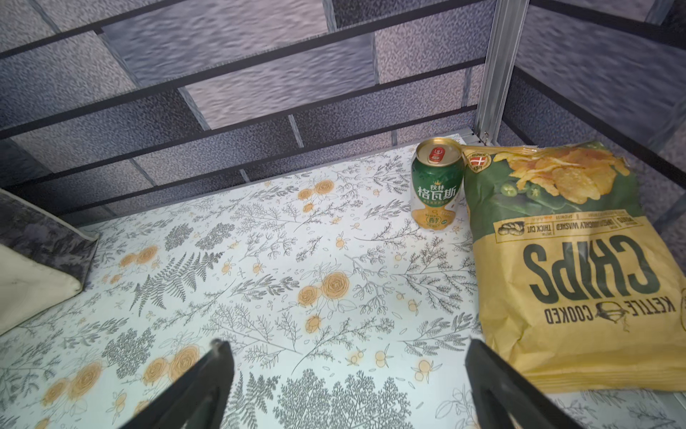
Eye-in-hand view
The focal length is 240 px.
**Question:** Distance from camera to pixel x=341, y=50 minus distance to pixel x=599, y=393: what is it?
**Answer:** 20.8 cm

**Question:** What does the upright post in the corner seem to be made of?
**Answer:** Metal, probably aluminium

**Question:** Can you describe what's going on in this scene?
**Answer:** A drink can and a bag of kettle cooked chips sit near the corner of a white surface printed with leaves and flowers. Behind them are panels with a grey and purplish brick pattern, joined at a metal post. Two dark gripper fingers poke in at the bottom, and part of a pale object shows at the left edge.

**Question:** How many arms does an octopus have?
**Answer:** An octopus has eight arms.

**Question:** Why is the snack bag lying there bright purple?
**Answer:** The snack bag isn't purple; it's mostly yellow-gold with a dark green section.

